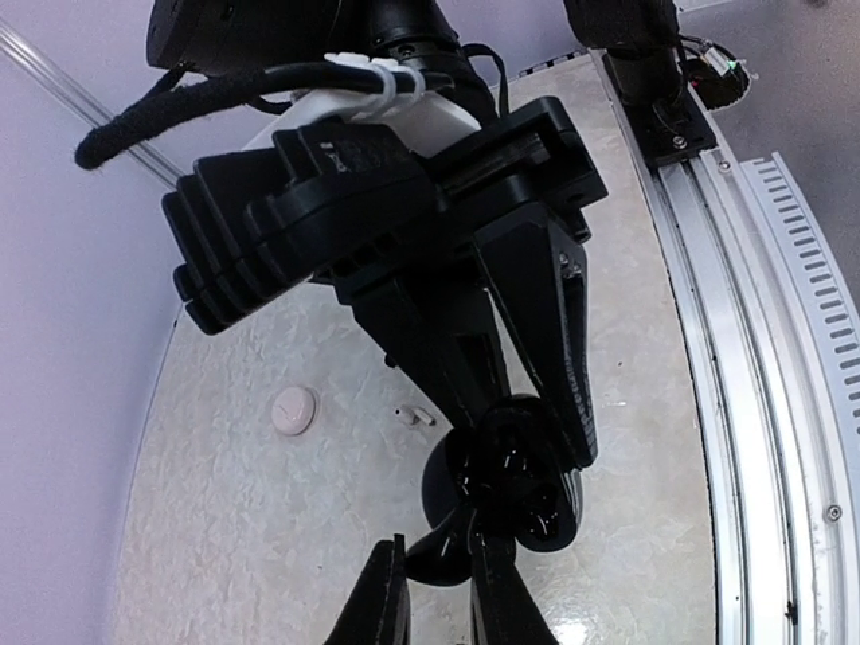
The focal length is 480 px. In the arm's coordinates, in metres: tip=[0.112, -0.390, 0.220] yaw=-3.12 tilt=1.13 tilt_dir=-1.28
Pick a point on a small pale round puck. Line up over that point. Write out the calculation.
Small pale round puck: pixel (293, 409)
Spot straight below the gripper: (446, 559)
Gap right in the image ≈ -0.265 m
Gap up in the image ≈ 0.170 m
Image right, in the arm's axes = (cos(yaw), sin(yaw)) = (cos(-3.12), sin(-3.12)) = (-1.000, -0.022)
Image up, in the arm's axes = (-sin(yaw), cos(yaw)) = (0.022, -1.000)
Move = gap right · image right + gap up · image up = -0.265 · (-1.000, -0.022) + 0.170 · (0.022, -1.000) = (0.269, -0.164) m
Goal = tip + move = (0.112, -0.390) + (0.269, -0.164) = (0.381, -0.554) m
Distance to move = √(0.269² + (-0.164)²) = 0.315 m
Already lined up (within 0.02 m)? 0.315 ≥ 0.02, so no
